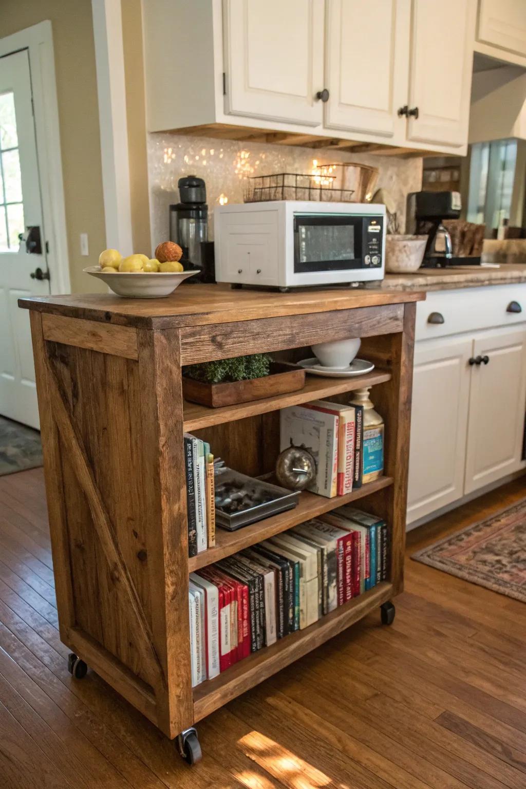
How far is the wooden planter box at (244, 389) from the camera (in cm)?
147.1
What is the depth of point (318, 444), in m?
1.783
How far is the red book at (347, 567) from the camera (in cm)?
183.6
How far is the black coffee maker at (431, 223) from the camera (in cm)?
270.7
